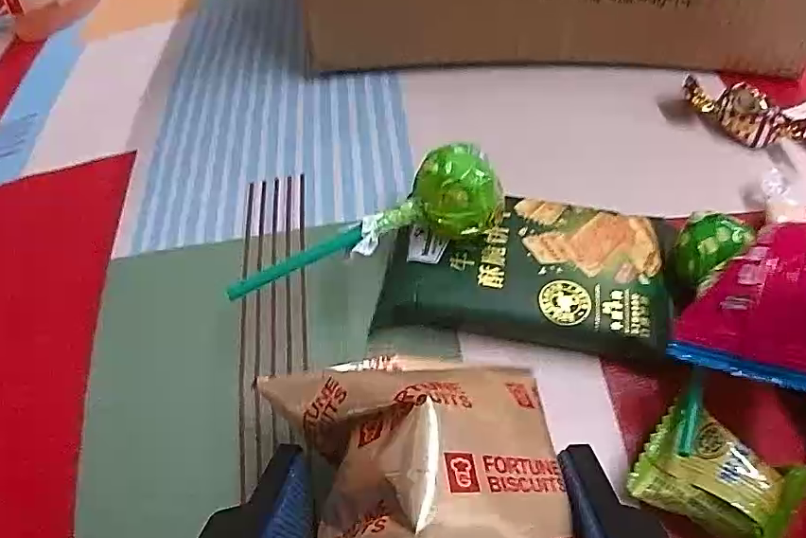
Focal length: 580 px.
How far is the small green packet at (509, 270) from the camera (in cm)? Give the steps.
True size ~ 7.9 cm
Edge pixels: (390, 257), (668, 289)
Size in the image = sqrt((668 - 390)**2 + (289 - 257)**2) = 280 px
Distance from the camera = focal length * true size / size in the image = 580 * 7.9 / 280 = 16.4 cm
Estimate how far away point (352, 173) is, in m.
0.193
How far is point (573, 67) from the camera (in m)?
0.225
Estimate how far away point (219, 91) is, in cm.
22.2
